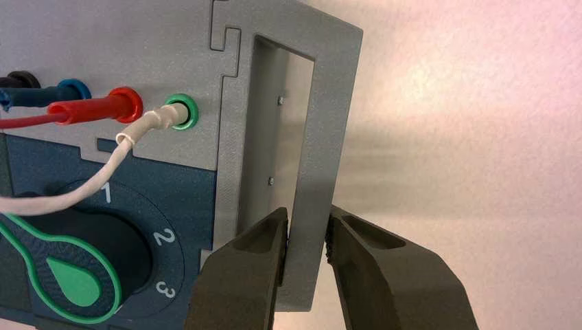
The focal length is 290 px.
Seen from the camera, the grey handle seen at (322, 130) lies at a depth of 11.3 cm.
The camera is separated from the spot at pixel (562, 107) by 17.0 cm.
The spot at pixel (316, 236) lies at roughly 12.3 cm from the camera.
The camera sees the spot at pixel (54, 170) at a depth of 14.3 cm.
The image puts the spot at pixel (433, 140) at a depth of 18.6 cm.
